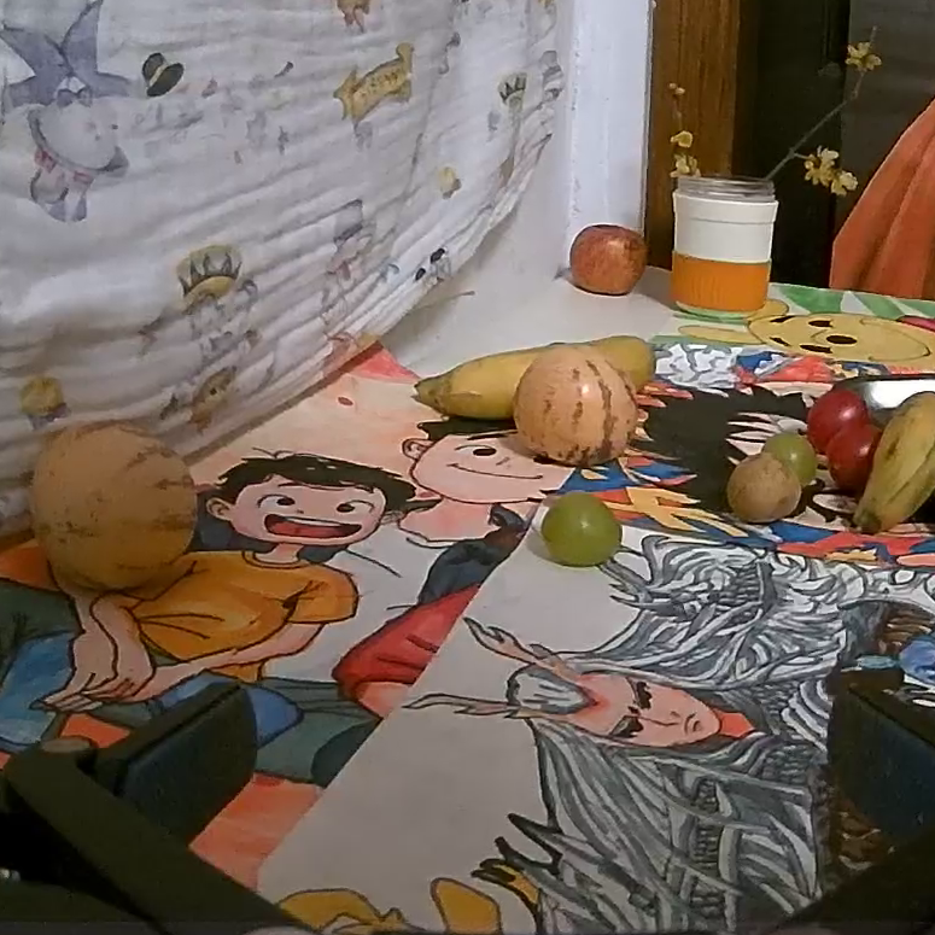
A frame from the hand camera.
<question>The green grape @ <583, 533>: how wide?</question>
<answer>2.5cm.</answer>
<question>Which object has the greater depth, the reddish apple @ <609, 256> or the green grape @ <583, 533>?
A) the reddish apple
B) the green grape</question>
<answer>A</answer>
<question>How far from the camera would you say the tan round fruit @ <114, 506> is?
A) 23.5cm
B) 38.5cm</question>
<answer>A</answer>
